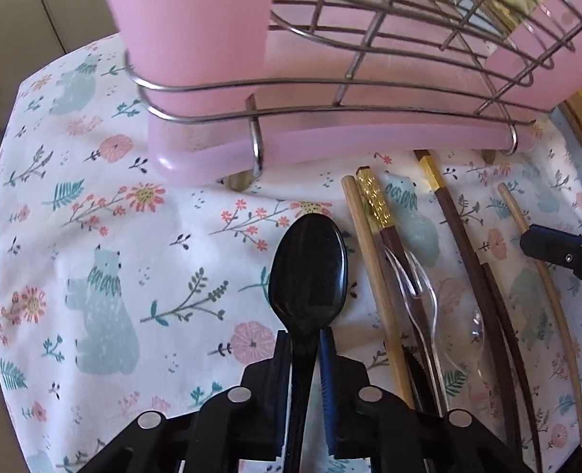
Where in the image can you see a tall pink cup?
(189, 14)

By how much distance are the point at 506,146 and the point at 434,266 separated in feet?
0.344

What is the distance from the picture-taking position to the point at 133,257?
0.427ft

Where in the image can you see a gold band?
(431, 174)

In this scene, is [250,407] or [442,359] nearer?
[250,407]

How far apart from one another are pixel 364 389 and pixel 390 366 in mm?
54

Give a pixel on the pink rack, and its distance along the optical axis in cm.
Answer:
[351, 143], 13.2 cm

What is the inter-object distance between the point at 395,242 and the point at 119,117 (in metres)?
0.174

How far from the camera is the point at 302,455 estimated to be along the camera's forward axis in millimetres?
111

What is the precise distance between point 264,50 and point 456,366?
0.179 m

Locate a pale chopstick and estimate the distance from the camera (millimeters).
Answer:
(374,273), 134 millimeters

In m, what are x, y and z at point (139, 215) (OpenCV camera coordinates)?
(-0.077, -0.012, 0.136)

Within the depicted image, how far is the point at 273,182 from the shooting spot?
15.0 centimetres

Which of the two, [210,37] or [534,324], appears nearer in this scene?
[210,37]

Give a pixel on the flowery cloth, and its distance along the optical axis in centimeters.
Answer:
(112, 253), 12.9 centimeters

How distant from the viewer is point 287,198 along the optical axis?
5.84 inches

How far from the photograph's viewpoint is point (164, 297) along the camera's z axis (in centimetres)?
12.7

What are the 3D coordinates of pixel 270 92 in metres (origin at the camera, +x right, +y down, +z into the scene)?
(-0.010, -0.066, 0.123)

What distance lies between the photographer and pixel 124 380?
0.363 ft

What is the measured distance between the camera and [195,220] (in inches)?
5.49

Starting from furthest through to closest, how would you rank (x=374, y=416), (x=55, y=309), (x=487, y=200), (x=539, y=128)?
(x=539, y=128) > (x=487, y=200) > (x=55, y=309) > (x=374, y=416)

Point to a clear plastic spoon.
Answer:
(470, 344)

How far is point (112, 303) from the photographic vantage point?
0.399 feet
